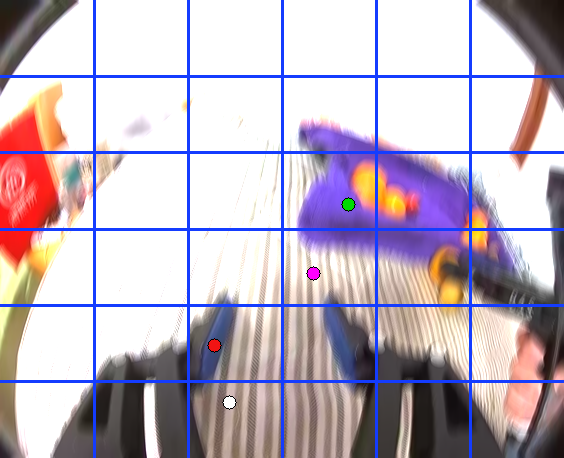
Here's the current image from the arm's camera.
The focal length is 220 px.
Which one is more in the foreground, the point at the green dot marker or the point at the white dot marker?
point at the white dot marker

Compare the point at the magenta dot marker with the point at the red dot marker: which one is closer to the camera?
point at the red dot marker

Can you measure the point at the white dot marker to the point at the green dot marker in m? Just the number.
0.147

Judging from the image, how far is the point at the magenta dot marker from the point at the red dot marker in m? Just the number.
0.091

